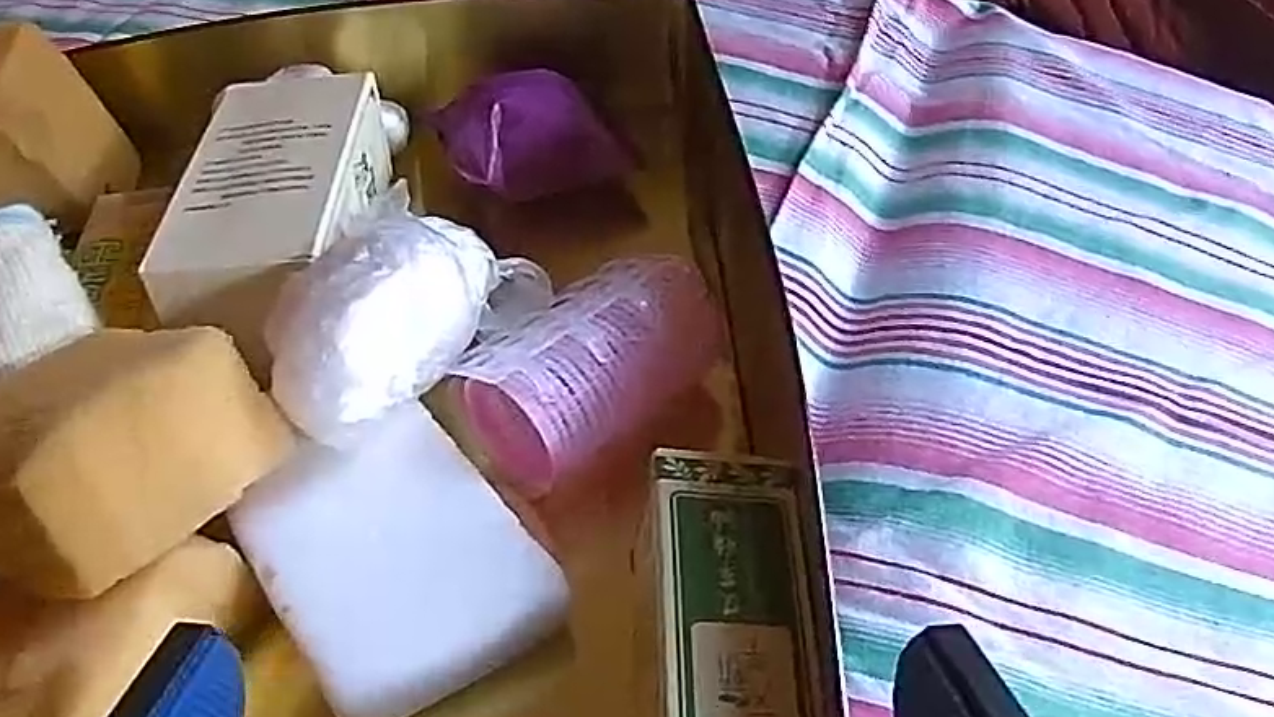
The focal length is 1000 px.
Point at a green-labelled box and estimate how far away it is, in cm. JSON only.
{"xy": [738, 608], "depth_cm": 19.0}
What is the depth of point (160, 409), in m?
0.194
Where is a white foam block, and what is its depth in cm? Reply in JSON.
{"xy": [404, 576], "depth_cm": 21.1}
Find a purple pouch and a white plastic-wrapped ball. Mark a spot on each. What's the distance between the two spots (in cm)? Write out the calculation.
Purple pouch: at (535, 136), depth ≈ 31.9 cm
White plastic-wrapped ball: at (372, 323), depth ≈ 22.2 cm
Difference in the image plane ≈ 7.2 cm
Depth difference = 31.9 − 22.2 = 9.7 cm
Straight-line distance = √(difference in the image plane² + depth difference²) = √(7.2² + 9.7²) = 12.1 cm
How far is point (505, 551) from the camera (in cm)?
21.6
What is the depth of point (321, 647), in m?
0.198
